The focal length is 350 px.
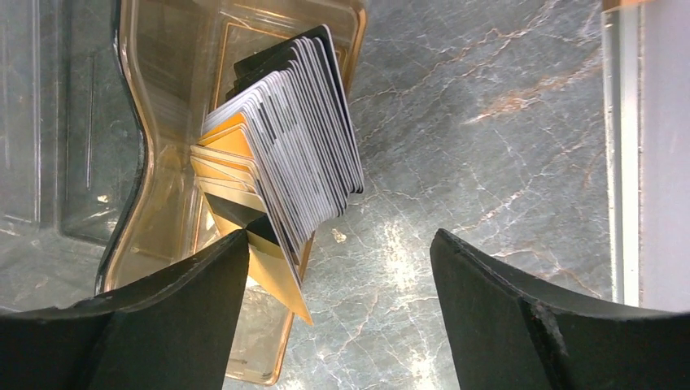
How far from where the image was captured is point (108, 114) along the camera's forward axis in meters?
0.193

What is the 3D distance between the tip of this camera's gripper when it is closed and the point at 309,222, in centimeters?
1.8

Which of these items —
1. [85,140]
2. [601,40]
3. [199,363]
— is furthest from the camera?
[85,140]

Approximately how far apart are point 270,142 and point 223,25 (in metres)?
0.095

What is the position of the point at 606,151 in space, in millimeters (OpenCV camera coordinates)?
(138, -24, 183)

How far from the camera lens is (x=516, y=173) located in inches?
7.43

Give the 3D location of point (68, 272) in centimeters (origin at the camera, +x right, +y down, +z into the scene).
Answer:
(-17.5, 4.9, 22.2)

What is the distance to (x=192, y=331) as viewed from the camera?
0.309ft

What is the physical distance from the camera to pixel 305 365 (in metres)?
0.232

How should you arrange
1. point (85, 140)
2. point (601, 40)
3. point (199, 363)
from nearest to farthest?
point (199, 363) < point (601, 40) < point (85, 140)

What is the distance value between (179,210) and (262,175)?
9.6 cm

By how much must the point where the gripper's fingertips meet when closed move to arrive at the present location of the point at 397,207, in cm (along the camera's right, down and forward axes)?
(3.2, -1.0, 4.8)

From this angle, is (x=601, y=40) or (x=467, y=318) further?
(x=601, y=40)

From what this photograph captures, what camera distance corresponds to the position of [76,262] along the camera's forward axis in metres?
0.220

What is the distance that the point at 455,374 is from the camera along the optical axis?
22.8 cm

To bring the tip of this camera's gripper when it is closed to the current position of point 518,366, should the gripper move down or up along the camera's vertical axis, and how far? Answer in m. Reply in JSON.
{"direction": "down", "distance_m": 0.021}

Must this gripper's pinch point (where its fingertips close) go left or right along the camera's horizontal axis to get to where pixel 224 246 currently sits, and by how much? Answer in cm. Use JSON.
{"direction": "left", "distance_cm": 3.9}

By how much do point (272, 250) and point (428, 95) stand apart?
11.0cm

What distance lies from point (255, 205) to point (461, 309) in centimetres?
8.1

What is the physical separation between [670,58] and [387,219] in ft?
0.590

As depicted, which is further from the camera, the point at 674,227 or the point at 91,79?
the point at 674,227

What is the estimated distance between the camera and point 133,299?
0.251 feet

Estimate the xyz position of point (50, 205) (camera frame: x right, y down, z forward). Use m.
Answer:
(-0.176, 0.005, 0.210)

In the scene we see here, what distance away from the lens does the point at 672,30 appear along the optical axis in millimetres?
189

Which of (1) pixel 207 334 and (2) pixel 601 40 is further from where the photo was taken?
(2) pixel 601 40

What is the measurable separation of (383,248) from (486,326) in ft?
0.370

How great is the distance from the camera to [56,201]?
20.9cm
